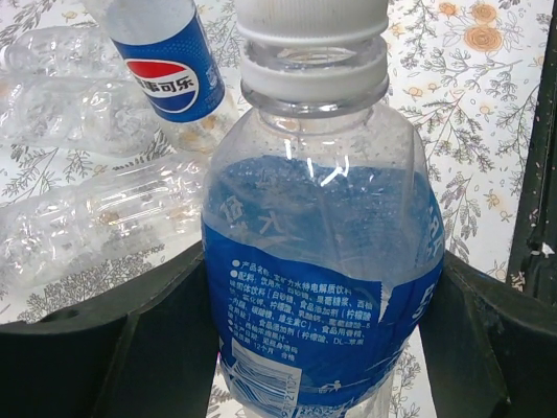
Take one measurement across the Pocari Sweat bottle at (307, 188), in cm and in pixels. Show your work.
True span ≈ 5.6 cm
Endpoints: (205, 188), (430, 188)
Apparent span = 430 - 205 = 225 px
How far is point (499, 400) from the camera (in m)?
0.071
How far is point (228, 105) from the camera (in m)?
0.336
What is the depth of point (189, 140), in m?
0.340
